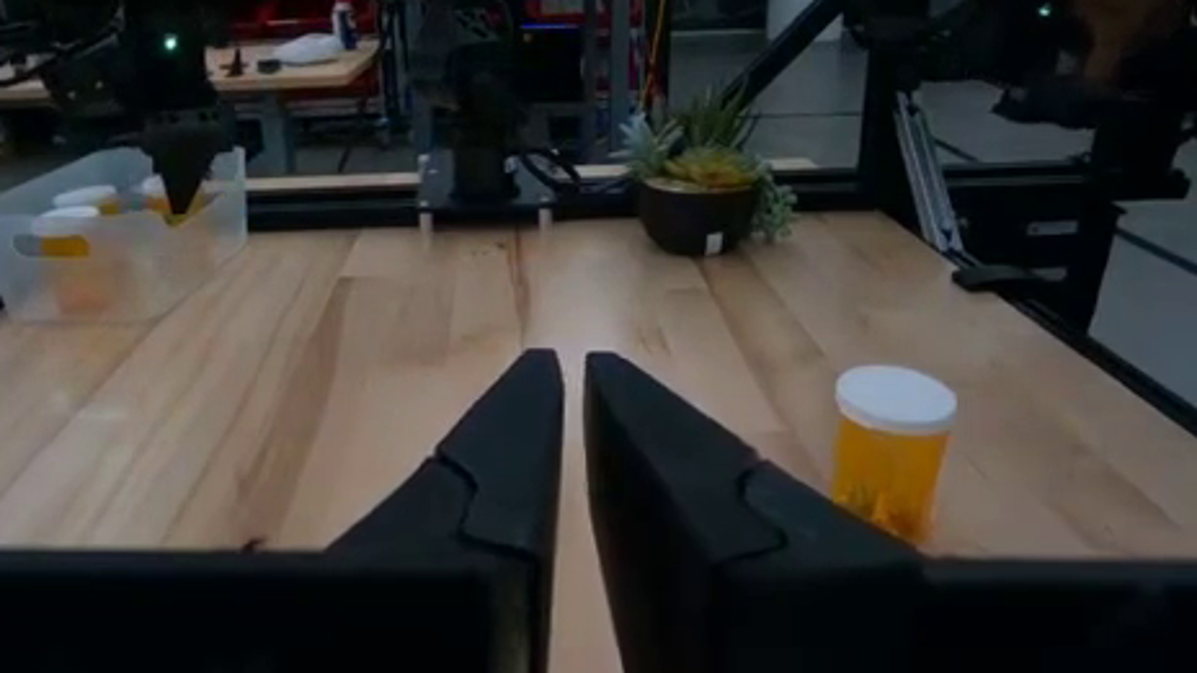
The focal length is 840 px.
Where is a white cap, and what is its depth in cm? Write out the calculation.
Location: (896, 400)
Edge pixels: (837, 400), (955, 400)
Apparent span = 955 − 837 = 118 px
True span ≈ 4.6 cm
Depth = focal length × true span / apparent span = 840 × 4.6 / 118 = 32.7 cm
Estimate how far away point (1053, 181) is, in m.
0.757
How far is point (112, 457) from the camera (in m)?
0.431
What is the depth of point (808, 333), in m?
0.534
